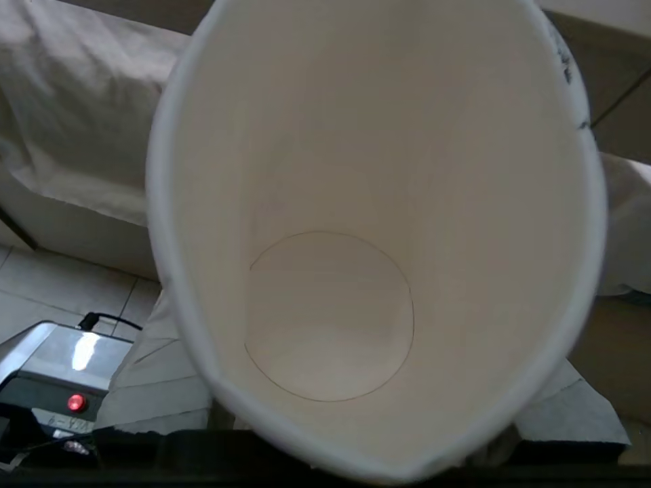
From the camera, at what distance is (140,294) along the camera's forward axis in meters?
1.05

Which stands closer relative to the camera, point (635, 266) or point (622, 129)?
point (622, 129)

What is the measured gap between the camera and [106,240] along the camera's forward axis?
2.847 ft

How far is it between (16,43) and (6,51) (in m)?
0.02

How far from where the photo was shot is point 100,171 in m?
0.71

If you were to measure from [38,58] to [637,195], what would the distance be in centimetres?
84.9

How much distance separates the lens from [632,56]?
299 millimetres

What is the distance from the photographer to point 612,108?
34.5cm

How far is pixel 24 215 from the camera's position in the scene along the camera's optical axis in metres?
0.86

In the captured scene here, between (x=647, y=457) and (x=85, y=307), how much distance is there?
1397 millimetres

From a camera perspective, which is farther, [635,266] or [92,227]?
[92,227]

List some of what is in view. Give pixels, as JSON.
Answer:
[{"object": "cup", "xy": [373, 202]}]

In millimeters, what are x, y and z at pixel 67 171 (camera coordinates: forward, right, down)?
(704, -433, -121)

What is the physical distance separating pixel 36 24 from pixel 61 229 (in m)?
0.42

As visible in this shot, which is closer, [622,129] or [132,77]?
[622,129]

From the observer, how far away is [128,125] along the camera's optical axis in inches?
25.59

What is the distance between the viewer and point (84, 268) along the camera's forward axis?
3.433ft

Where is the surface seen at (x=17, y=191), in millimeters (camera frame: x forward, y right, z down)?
(757, -563, -96)
